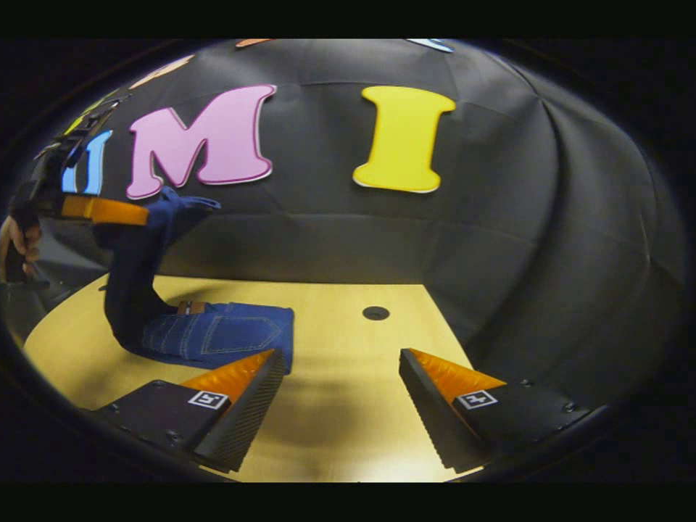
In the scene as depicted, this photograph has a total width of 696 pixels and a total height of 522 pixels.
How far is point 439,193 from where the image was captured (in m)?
0.434

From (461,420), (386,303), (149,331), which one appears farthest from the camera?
(386,303)

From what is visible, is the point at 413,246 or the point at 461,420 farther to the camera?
the point at 413,246

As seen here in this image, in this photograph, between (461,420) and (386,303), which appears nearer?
(461,420)

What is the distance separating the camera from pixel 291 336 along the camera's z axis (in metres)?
0.382

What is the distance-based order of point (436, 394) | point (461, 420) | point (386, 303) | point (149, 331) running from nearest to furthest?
point (461, 420)
point (436, 394)
point (149, 331)
point (386, 303)

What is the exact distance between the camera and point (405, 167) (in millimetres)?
406

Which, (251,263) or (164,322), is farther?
(251,263)

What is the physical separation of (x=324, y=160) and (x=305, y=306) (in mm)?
348

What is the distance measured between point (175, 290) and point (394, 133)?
0.691m

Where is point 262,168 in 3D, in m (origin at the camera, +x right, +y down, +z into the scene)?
(-0.169, -0.210, 0.404)

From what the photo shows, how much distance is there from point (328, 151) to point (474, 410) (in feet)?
1.511

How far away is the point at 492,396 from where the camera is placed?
6.7 centimetres

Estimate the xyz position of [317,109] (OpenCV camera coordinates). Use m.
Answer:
(-0.055, -0.324, 0.346)

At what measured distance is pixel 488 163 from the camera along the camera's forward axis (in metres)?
0.377

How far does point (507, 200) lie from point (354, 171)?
0.344 metres

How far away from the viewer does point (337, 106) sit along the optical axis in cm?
34.3

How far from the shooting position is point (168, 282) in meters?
0.545

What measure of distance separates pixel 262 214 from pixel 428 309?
0.436 meters

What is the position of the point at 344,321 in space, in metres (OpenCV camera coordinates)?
(-0.006, 0.139, 0.452)

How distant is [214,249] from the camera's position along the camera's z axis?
0.506 m

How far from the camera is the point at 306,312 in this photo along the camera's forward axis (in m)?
0.475

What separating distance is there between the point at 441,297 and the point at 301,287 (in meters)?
0.374
